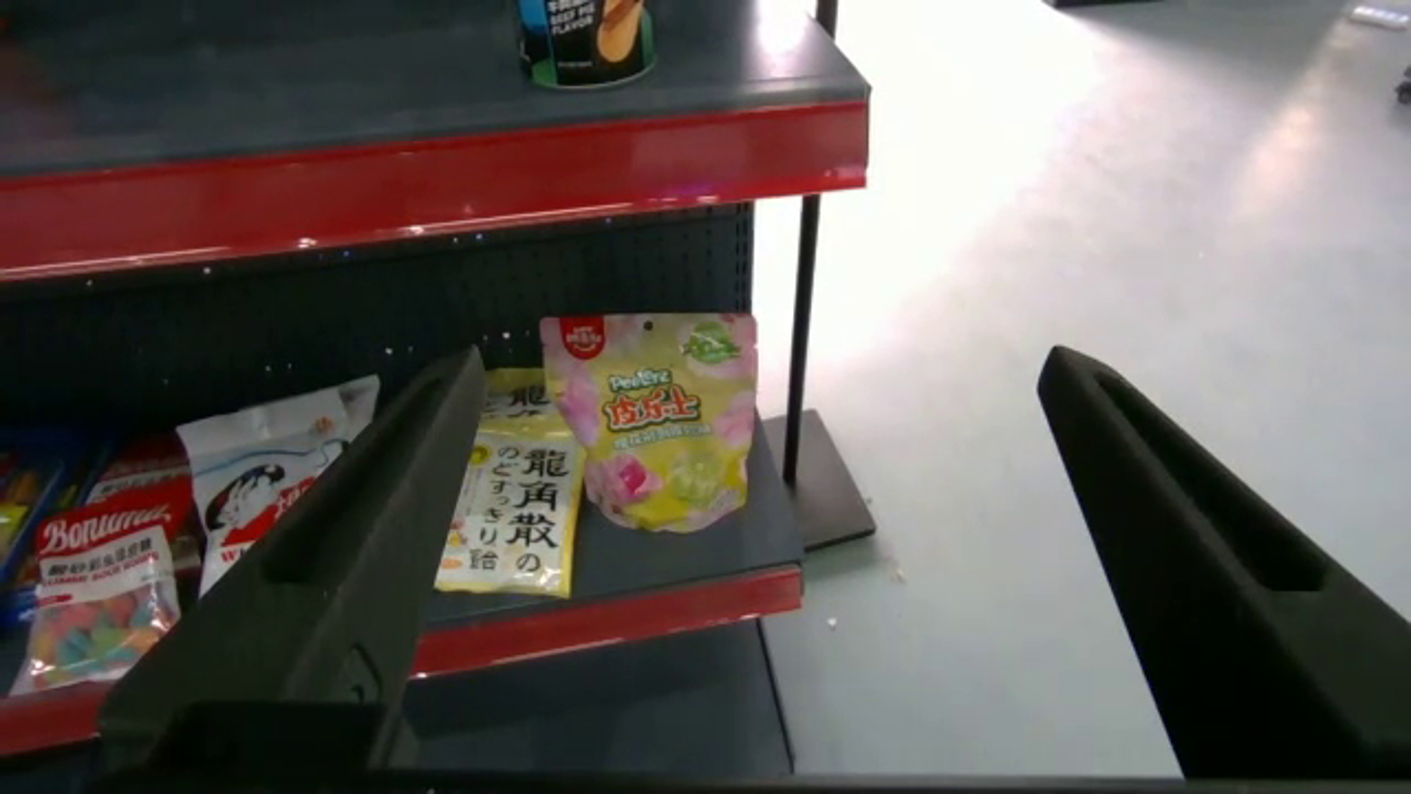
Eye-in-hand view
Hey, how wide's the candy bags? 155 mm
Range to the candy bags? 597 mm
